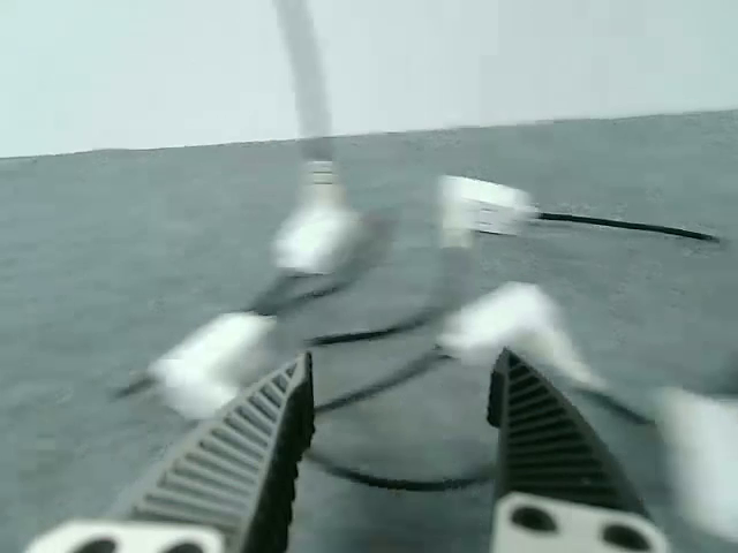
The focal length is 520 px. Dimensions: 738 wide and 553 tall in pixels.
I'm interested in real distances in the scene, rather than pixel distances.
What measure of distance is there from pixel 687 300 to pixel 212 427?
27.0cm

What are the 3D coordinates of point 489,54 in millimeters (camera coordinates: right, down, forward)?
(101, -185, 430)

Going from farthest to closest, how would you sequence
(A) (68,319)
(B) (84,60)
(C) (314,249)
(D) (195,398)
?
(B) (84,60)
(C) (314,249)
(A) (68,319)
(D) (195,398)

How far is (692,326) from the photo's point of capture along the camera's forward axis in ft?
0.874

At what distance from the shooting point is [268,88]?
434 millimetres

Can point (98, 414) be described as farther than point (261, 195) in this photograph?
No

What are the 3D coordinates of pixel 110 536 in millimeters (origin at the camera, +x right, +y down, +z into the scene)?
(-35, 35, 71)

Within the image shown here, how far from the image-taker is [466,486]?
0.204 metres

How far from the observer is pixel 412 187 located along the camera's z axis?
34.0 centimetres

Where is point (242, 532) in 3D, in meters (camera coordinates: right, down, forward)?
(-0.018, 0.037, 0.075)

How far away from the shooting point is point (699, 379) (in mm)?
244

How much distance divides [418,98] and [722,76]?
27.2 centimetres

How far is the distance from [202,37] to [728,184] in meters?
0.402

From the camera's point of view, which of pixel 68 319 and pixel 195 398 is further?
pixel 68 319

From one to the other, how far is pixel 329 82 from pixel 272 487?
396 mm

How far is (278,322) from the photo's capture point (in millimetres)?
254

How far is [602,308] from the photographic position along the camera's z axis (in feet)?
0.892

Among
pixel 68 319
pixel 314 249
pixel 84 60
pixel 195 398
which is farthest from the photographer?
pixel 84 60

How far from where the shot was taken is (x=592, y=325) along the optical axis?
263 mm

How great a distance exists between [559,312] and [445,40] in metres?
0.260

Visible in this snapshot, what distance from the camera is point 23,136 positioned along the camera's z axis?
453mm

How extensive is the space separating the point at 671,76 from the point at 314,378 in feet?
1.397

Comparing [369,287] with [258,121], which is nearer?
[369,287]
